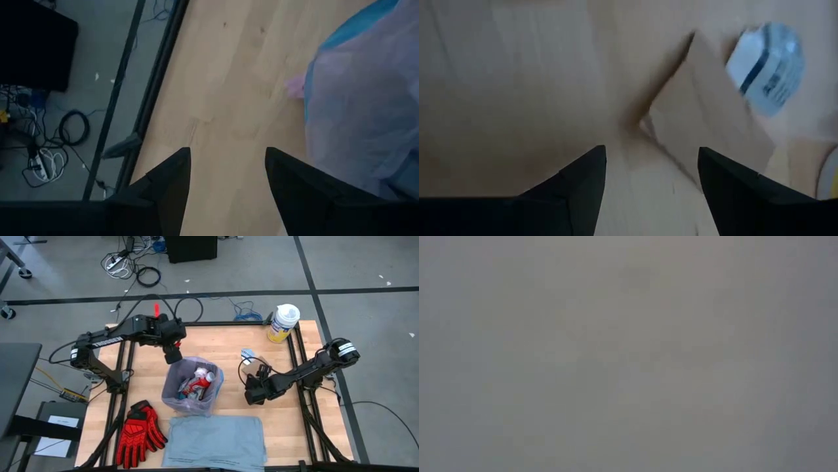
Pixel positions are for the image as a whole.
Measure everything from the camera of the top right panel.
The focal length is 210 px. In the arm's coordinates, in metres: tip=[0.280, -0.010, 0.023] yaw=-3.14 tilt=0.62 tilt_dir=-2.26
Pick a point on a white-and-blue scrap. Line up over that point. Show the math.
White-and-blue scrap: at (765, 69)
Spot straight below the gripper: (627, 152)
Offset right in the image ≈ 0.133 m
Offset up in the image ≈ 0.072 m
Image right, in the arm's axes = (cos(yaw), sin(yaw)) = (cos(-3.14), sin(-3.14)) = (-1.000, -0.002)
Image up, in the arm's axes = (-sin(yaw), cos(yaw)) = (0.002, -1.000)
Move = offset right · image right + offset up · image up = 0.133 · (-1.000, -0.002) + 0.072 · (0.002, -1.000) = (-0.133, -0.072) m
New position = tip + move = (0.280, -0.010) + (-0.133, -0.072) = (0.147, -0.082) m
Distance to move = √((-0.133)² + (-0.072)²) = 0.151 m
Lined up before the move (within 0.02 m)? 0.151 ≥ 0.02, so no
